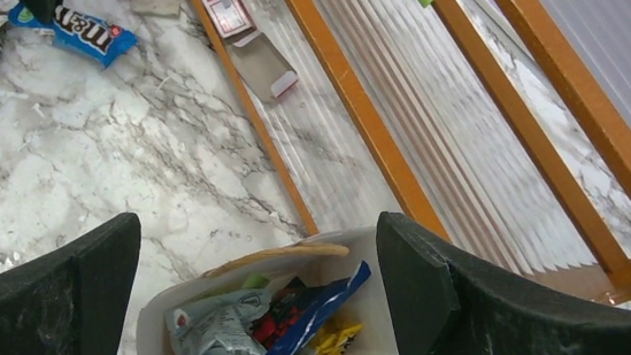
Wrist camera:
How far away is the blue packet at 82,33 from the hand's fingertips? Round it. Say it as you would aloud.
Sixteen inches.
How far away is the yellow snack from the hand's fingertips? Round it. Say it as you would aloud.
Nine inches.
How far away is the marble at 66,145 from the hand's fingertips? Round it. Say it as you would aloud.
Fifteen inches.
